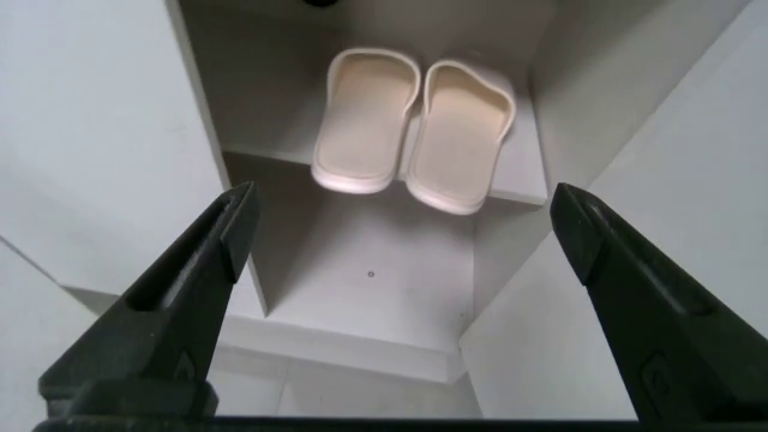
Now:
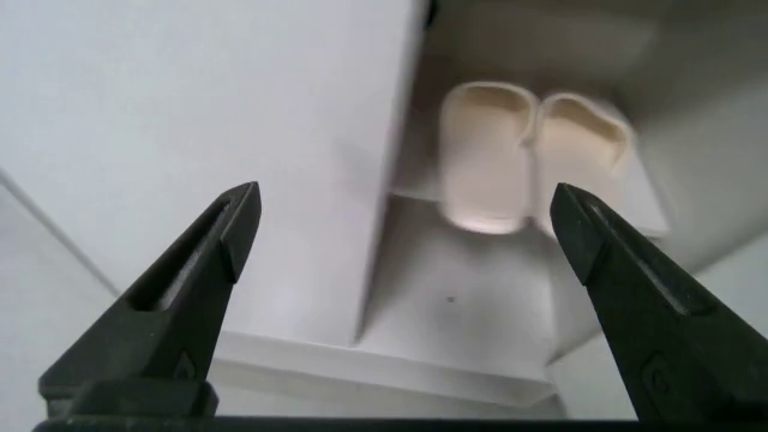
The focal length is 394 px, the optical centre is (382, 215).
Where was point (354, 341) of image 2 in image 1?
[267, 310]
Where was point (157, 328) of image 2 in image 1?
on the gripper
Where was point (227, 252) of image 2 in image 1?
on the gripper
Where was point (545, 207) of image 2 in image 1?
[418, 172]
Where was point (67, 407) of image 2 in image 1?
on the gripper
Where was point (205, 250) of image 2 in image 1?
on the gripper
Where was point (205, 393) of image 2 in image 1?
on the gripper
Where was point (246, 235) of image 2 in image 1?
on the gripper
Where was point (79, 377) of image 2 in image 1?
on the gripper
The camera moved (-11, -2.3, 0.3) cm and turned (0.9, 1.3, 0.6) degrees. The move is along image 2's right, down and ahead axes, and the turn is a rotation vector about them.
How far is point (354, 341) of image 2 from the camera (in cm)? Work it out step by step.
Match in image 1: (267, 310)
Lens distortion: small
Corrected for the turn = (267, 310) rotated by (-0.9, -1.3, -0.6) degrees = (258, 319)
Disparity in x = 258 - 354 = -96 px
Pixels from centre = 258 - 382 = -124 px
Depth = (focal length × move right - pixels from centre × move ahead) / disparity = (394 × (-11) - (-124) × 0.3) / (-96) = (-4334 - (-37.2)) / (-96) = -4296.8 / (-96) = 44.8 cm
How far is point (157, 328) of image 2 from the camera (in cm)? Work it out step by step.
Match in image 1: it moves with the camera, so can't triangulate
Depth by eye ≈ 7.1 cm
